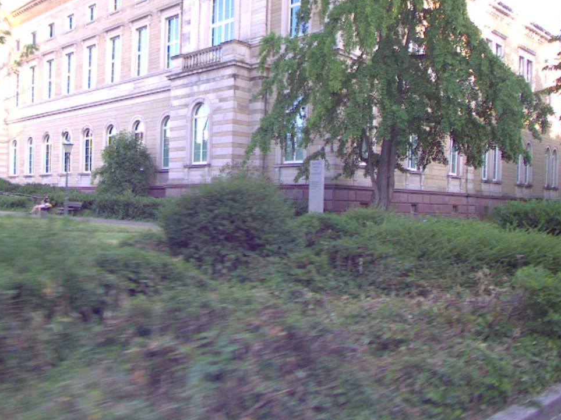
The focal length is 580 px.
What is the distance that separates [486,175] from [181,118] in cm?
2262

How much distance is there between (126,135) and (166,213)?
28774 millimetres

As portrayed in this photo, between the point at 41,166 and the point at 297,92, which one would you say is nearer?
the point at 297,92

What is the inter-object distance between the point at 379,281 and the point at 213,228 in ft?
7.69

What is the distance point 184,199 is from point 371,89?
524 inches

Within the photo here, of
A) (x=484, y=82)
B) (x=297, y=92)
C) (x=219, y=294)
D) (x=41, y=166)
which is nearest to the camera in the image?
(x=219, y=294)

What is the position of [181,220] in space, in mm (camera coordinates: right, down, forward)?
(-1436, 143, 8246)

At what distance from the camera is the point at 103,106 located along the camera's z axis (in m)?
41.2

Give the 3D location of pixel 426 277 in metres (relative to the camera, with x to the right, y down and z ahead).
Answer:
(1.91, 0.86, 8.09)

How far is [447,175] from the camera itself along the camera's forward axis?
37.0 m

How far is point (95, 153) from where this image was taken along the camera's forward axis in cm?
4182

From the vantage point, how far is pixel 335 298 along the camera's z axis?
746cm

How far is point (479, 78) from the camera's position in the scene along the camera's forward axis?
1832cm

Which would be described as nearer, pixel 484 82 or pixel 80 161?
pixel 484 82

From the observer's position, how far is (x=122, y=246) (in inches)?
258

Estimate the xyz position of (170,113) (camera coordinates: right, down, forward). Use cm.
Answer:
(-644, -545, 3318)

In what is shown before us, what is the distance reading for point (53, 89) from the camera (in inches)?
1821

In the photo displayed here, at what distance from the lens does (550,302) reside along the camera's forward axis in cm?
550

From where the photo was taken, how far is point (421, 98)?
20.1 metres

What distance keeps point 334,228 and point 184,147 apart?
23.6 m

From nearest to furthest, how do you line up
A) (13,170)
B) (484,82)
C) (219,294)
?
(219,294), (484,82), (13,170)

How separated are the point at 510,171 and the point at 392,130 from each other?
1061 inches

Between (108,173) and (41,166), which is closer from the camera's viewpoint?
(108,173)
